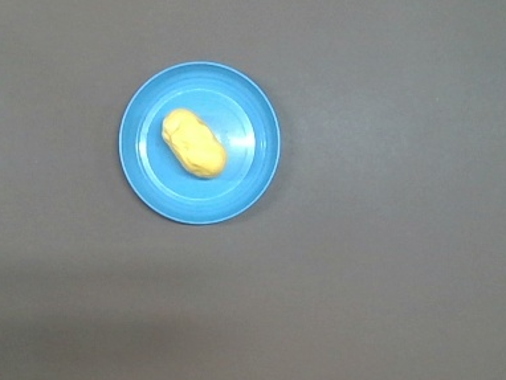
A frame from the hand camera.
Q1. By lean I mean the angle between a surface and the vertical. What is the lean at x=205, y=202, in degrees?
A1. ~74°

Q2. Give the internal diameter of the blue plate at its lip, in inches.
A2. ~7.2 inches

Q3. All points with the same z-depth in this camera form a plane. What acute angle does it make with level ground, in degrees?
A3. ~3°

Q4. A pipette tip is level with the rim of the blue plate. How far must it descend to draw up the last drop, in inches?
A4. ~0.5 inches

